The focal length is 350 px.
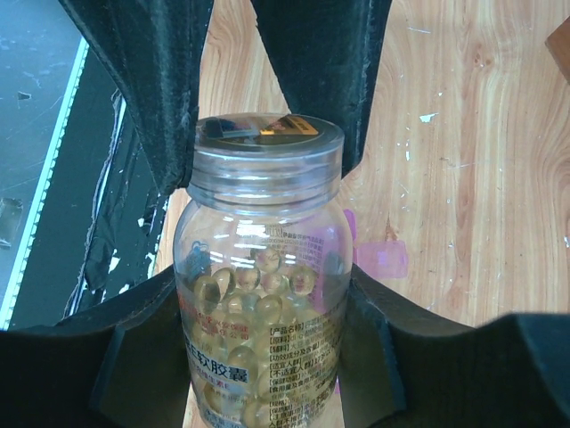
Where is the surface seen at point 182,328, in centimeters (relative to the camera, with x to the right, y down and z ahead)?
(-3.1, 3.6, 10.7)

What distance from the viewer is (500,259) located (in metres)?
0.295

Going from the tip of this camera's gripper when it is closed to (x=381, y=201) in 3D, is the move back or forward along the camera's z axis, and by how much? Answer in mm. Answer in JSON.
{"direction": "forward", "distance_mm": 161}

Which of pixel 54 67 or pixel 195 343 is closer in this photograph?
pixel 195 343

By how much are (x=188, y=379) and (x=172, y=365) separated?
0.074ft

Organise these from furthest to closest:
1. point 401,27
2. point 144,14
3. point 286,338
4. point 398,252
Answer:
point 401,27 → point 398,252 → point 286,338 → point 144,14

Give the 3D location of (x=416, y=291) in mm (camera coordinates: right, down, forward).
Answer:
(114, 67, 294)

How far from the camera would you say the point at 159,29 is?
2.38 inches

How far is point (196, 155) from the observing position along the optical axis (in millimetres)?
73

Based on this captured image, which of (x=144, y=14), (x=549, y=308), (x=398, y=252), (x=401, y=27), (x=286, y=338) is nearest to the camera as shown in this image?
(x=144, y=14)

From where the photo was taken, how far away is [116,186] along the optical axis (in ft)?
1.061

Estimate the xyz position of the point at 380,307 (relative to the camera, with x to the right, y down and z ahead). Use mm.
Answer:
(24, 23, 84)

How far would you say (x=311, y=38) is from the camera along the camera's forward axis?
0.315ft

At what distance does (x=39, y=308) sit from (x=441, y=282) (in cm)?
35.1

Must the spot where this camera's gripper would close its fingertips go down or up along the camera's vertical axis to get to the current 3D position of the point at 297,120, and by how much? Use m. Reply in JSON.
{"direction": "up", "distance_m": 0.043}

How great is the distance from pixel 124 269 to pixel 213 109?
0.171 metres

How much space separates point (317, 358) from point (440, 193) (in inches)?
10.28

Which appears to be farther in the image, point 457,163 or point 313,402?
point 457,163

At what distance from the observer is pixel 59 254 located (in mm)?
312

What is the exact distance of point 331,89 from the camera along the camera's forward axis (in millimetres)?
93

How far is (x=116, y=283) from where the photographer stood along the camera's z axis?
12.09 inches

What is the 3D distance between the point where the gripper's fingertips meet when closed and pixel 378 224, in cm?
18.2

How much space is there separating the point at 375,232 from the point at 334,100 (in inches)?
8.98

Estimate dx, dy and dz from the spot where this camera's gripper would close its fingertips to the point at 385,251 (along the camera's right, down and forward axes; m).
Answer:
(0.086, 0.011, 0.118)

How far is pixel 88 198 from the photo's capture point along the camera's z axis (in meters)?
0.321

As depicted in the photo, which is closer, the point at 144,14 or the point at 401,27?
the point at 144,14

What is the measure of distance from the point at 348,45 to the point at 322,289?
60mm
